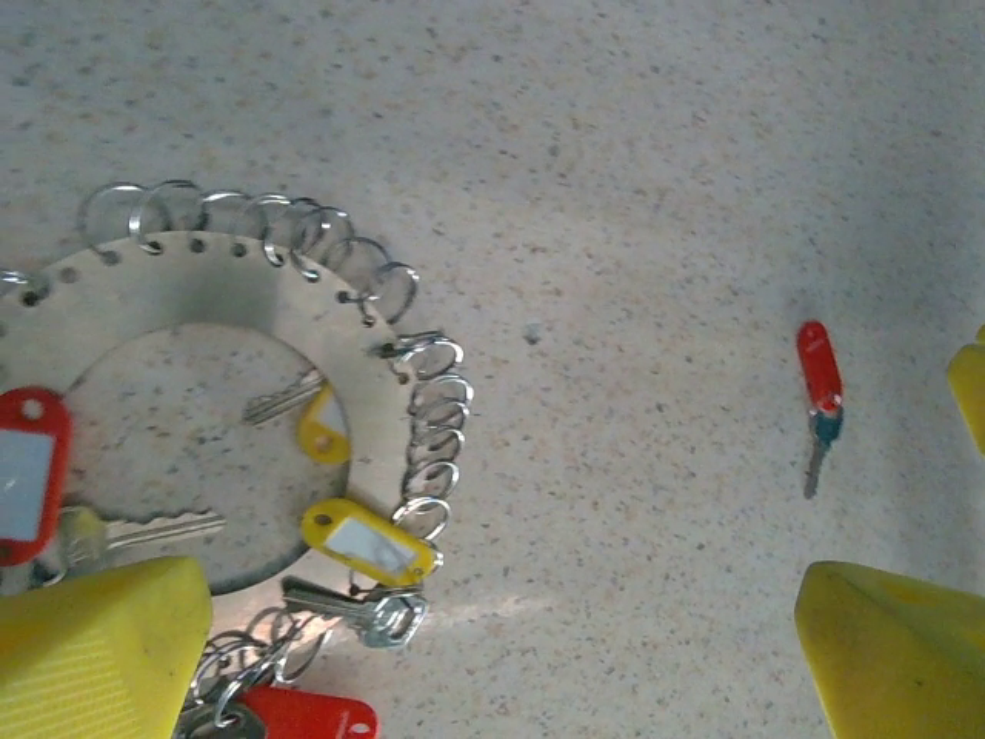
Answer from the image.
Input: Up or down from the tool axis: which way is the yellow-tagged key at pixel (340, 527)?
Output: down
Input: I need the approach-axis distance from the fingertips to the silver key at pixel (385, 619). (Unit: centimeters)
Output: 8.4 cm
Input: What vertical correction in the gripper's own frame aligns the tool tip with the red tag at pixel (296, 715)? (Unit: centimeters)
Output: 11.7 cm down
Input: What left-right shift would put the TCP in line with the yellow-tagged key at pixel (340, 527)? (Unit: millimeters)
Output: 52 mm left
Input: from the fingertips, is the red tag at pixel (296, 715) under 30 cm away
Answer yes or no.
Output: yes
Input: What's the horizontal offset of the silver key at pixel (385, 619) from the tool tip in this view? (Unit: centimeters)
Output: 4.2 cm left
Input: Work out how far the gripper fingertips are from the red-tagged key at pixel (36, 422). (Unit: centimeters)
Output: 14.7 cm
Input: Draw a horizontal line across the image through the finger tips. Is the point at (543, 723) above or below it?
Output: below
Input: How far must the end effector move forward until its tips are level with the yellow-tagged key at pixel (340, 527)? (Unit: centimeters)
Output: 8.2 cm
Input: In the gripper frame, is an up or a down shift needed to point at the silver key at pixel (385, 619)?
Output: down
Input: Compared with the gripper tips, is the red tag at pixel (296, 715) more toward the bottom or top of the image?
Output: bottom
